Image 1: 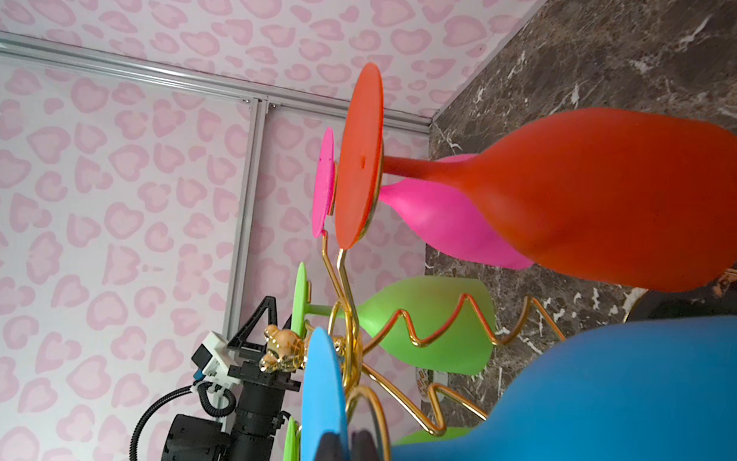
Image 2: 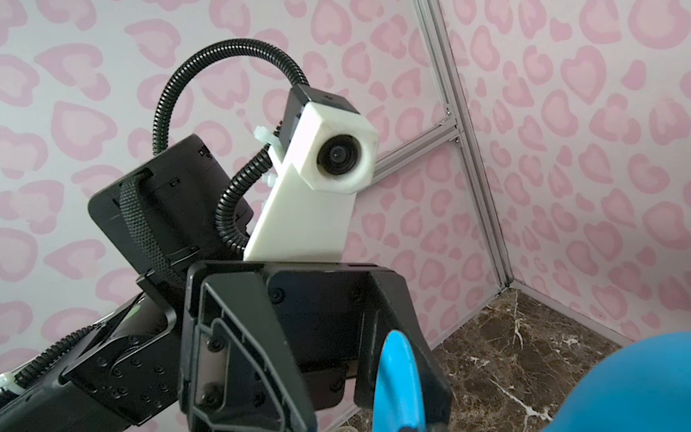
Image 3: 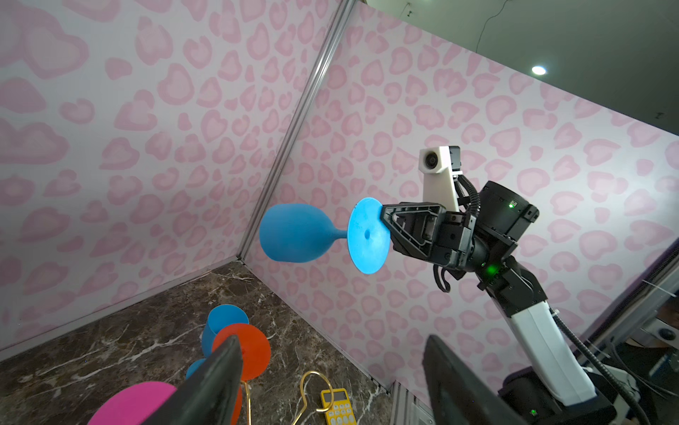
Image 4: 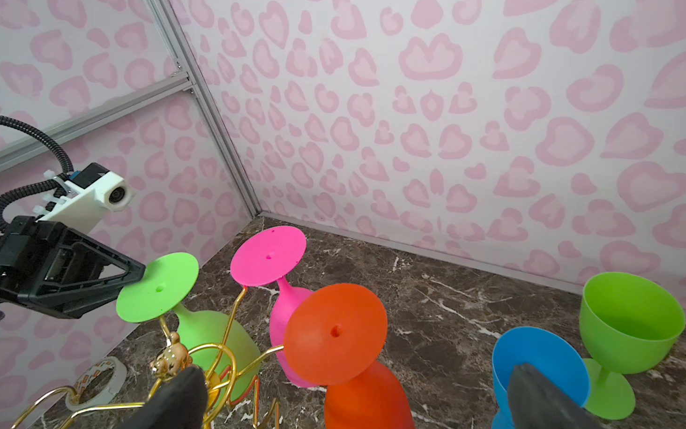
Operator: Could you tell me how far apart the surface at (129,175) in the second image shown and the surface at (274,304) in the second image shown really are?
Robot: 11.3 centimetres
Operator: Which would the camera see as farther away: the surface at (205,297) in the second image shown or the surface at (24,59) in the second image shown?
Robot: The surface at (24,59) in the second image shown
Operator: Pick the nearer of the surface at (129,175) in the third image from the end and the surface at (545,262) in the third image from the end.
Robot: The surface at (129,175) in the third image from the end
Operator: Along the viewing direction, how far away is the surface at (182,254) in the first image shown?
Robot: 79.6 centimetres
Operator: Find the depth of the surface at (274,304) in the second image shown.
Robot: 18.9 centimetres
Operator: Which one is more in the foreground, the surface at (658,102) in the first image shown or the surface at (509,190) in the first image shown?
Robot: The surface at (509,190) in the first image shown
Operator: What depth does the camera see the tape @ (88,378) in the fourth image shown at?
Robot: 64.8 centimetres
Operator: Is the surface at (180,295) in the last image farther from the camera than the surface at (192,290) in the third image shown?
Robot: No
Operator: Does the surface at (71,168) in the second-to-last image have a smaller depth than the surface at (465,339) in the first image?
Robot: No
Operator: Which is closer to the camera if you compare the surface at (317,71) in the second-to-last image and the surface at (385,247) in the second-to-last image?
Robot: The surface at (385,247) in the second-to-last image
